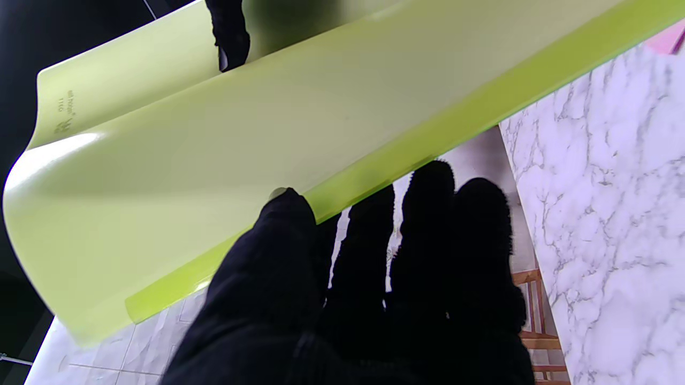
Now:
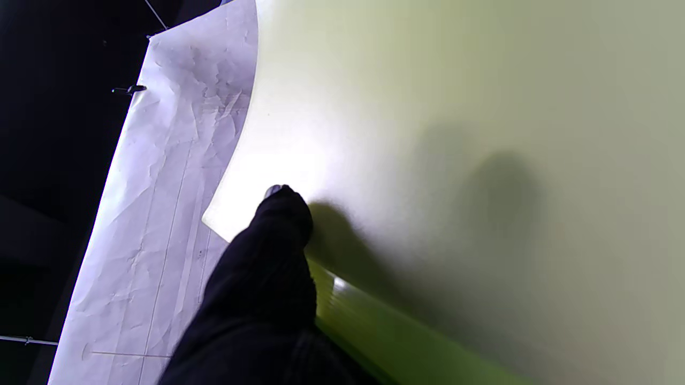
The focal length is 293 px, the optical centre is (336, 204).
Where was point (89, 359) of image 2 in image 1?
[65, 371]
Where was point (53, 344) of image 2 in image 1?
[27, 364]
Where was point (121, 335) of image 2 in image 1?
[100, 349]
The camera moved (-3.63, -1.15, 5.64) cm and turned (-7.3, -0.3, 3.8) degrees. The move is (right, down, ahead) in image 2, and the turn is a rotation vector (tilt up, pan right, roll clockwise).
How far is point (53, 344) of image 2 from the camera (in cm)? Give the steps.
Same point in image 1: (27, 364)
Lens distortion: too large to triangulate
Estimated depth ≈ 177.8 cm
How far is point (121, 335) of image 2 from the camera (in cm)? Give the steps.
Same point in image 1: (100, 349)
Lens distortion: small
With the camera's turn undone = (100, 349) rotated by (7.3, 0.3, -3.8) degrees = (124, 319)
Parallax in y = 319 - 335 = -16 px
Pixels from centre = 319 - 204 = 115 px
Depth = (focal length * move down - pixels from centre * move ahead) / parallax = (293 * (-1.15) - 115 * 5.64) / (-16) = (-336.95 - 648.6) / (-16) = -985.55 / (-16) = 61.6 cm
